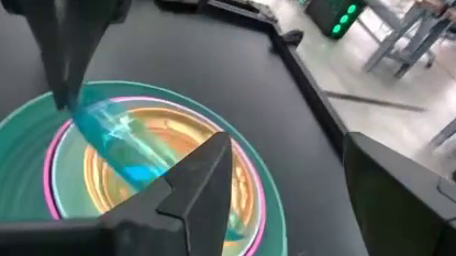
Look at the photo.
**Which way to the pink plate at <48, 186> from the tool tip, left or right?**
The pink plate at <48, 186>? left.

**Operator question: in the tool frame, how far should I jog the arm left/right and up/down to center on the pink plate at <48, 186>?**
The gripper should go 157 millimeters left and 97 millimeters down.

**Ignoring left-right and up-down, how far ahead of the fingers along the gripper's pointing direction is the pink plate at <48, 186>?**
114 millimeters along the approach axis.

